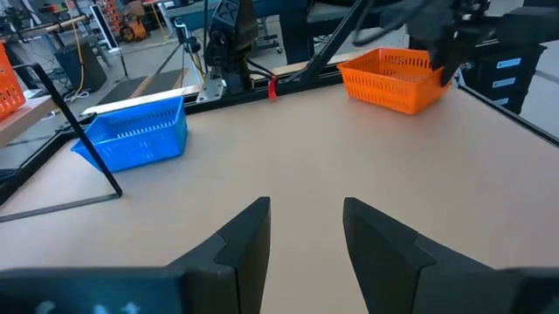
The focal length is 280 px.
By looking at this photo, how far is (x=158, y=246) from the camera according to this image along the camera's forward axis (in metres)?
0.33

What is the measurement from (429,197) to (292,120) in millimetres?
271

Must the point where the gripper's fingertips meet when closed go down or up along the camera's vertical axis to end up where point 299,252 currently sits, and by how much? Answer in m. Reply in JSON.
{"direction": "down", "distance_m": 0.074}

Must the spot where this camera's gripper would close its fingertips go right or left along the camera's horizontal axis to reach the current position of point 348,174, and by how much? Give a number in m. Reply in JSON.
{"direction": "right", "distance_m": 0.077}

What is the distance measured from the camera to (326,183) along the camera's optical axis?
0.36 m

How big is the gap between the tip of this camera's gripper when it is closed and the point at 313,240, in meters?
0.20

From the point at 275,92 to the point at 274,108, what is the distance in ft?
0.14

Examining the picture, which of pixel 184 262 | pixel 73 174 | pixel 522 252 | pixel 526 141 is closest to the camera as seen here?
pixel 184 262

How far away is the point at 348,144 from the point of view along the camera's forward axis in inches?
16.61

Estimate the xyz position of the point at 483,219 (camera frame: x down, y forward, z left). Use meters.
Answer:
(0.058, 0.276, -0.199)

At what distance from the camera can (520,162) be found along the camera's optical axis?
12.88 inches

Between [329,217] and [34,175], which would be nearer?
[329,217]

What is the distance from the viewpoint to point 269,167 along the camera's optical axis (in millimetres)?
413

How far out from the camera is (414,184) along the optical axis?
33.1cm

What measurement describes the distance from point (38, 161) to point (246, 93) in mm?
422

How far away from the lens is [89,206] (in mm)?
415

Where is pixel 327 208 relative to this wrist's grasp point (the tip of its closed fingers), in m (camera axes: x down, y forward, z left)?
(0.036, 0.217, -0.042)

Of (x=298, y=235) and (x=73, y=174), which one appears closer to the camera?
(x=298, y=235)

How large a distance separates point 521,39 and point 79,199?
621mm

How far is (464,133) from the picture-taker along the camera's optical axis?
0.39 m

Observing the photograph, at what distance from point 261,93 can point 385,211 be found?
381 millimetres

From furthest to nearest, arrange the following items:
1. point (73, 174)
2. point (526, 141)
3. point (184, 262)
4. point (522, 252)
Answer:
point (73, 174) > point (526, 141) > point (522, 252) > point (184, 262)

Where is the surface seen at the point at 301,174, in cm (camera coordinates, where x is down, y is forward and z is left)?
(1.8, 38.5, -2.7)

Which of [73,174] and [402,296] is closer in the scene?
[402,296]

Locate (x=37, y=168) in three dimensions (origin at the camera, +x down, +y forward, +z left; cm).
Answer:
(1.6, 53.5, 46.7)

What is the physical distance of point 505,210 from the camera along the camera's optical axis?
0.914ft

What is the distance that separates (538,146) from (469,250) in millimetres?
200
